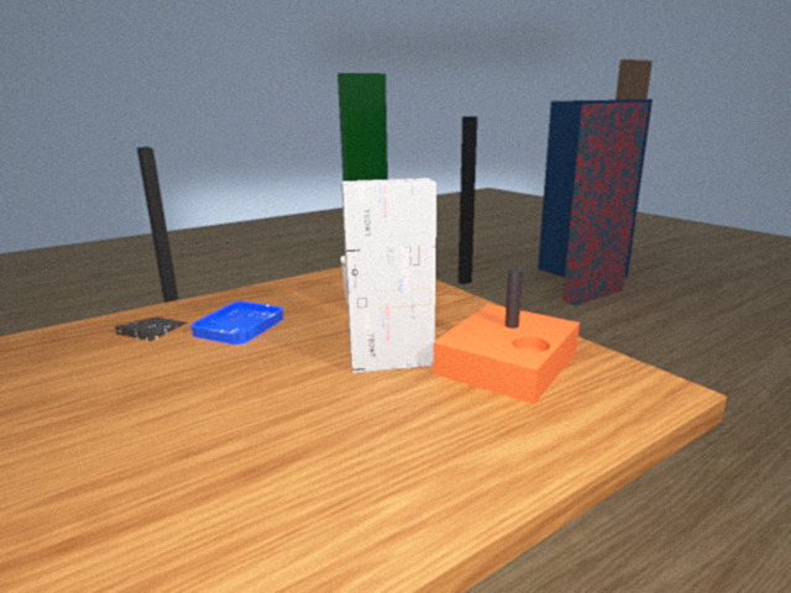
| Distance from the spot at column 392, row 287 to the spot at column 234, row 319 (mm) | 253 millimeters |
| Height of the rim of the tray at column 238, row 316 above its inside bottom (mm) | 8 millimeters |
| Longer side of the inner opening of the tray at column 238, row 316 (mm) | 84 millimeters |
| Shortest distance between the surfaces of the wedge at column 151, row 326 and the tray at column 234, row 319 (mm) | 29 millimeters |
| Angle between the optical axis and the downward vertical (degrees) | 70 deg |
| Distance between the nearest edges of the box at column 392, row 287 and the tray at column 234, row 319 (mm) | 133 millimeters |
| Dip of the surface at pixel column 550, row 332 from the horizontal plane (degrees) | 0 deg |
